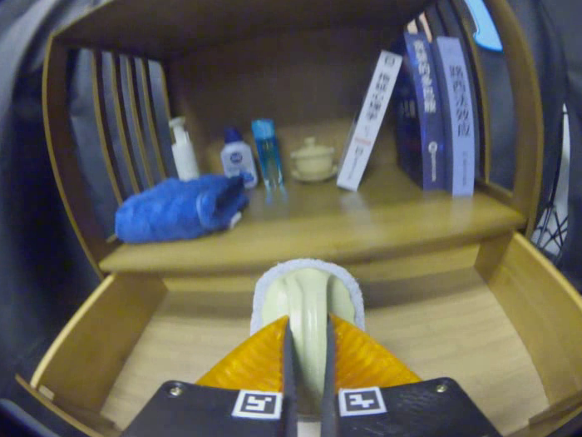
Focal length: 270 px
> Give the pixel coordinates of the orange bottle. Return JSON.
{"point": null}
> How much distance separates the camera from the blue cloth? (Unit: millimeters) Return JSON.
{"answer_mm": 310}
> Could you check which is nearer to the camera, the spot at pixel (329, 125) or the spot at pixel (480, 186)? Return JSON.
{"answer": "spot at pixel (480, 186)"}
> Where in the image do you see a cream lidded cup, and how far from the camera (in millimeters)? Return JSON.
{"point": [313, 158], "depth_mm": 450}
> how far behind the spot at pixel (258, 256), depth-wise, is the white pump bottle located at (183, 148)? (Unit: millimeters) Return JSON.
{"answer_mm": 205}
